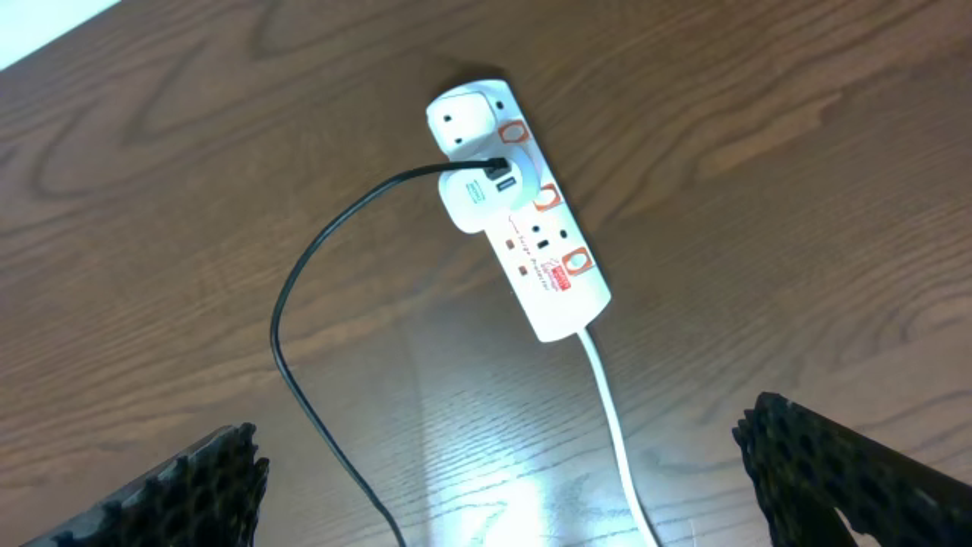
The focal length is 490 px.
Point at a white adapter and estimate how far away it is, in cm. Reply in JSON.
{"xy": [504, 204], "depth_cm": 34.2}
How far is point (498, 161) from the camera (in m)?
0.337
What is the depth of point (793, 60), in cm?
37.1
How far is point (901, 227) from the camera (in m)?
0.371
